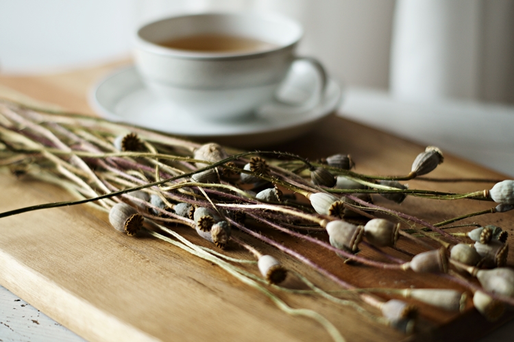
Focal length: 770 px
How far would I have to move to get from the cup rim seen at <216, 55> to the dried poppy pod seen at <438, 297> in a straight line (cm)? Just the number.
19.4

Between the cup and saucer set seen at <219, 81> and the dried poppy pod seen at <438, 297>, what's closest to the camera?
dried poppy pod

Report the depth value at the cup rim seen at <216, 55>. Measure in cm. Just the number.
42.3

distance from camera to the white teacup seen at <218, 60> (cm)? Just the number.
42.3

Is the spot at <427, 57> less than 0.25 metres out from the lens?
no

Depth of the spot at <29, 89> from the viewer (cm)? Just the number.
52.0

